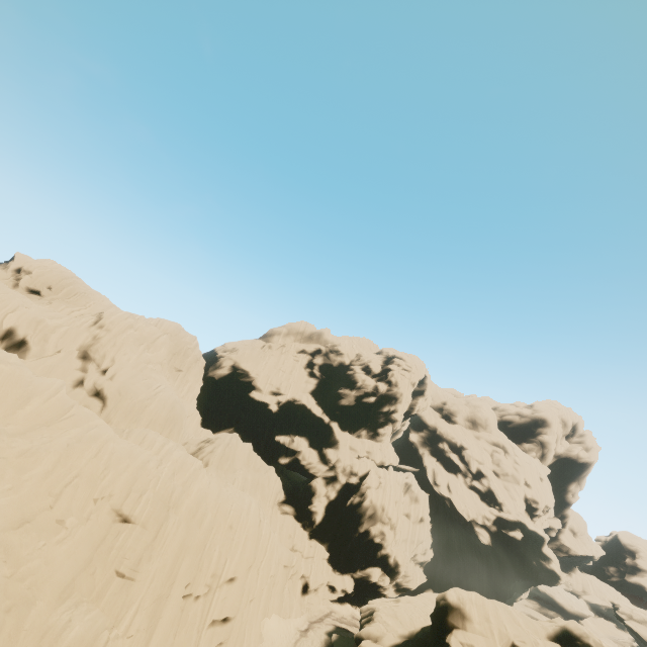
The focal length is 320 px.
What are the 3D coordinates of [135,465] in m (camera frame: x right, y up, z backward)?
(-13.79, -10.44, -23.78)

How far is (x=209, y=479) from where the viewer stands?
106 feet

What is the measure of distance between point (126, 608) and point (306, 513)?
29122mm

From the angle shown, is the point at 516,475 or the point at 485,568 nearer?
the point at 485,568

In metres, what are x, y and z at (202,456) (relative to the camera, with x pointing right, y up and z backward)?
(-13.83, -15.22, -37.03)

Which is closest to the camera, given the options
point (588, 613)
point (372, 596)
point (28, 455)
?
point (28, 455)

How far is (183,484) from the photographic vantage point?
25984 millimetres

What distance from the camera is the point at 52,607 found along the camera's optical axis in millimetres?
15148

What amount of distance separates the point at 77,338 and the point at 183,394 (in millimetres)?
16948

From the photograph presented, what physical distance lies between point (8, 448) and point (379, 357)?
177 ft

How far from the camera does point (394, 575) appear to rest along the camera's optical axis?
45.0 m

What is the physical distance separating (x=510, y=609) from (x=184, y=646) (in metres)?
23.0

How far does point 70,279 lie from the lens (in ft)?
147

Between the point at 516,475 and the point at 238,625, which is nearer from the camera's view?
the point at 238,625

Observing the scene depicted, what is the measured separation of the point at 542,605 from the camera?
71.9 m

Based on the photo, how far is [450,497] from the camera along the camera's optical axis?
183 feet

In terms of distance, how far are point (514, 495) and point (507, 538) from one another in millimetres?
8196

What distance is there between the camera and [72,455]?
64.4 feet

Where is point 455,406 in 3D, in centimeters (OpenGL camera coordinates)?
(3224, -2038, -7906)

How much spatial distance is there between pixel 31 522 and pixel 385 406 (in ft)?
150

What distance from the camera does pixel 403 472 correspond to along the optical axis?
210 feet

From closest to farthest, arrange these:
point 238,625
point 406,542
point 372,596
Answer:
1. point 238,625
2. point 372,596
3. point 406,542

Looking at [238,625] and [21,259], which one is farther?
[21,259]
